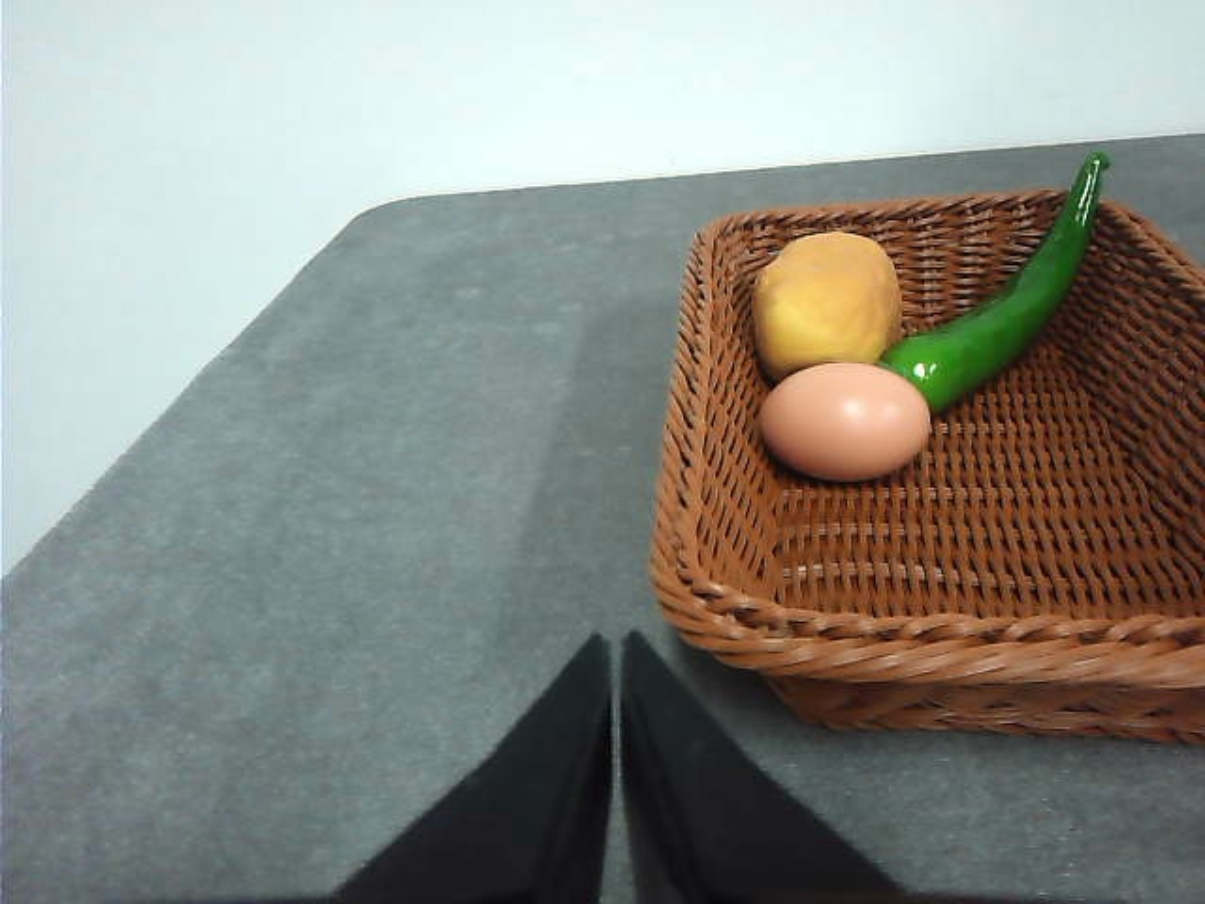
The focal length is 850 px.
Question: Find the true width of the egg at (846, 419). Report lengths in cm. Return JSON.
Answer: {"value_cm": 4.2}

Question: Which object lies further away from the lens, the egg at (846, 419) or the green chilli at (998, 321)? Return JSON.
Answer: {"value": "green chilli"}

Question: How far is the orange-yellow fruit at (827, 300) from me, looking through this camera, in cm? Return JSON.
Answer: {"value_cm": 33.9}

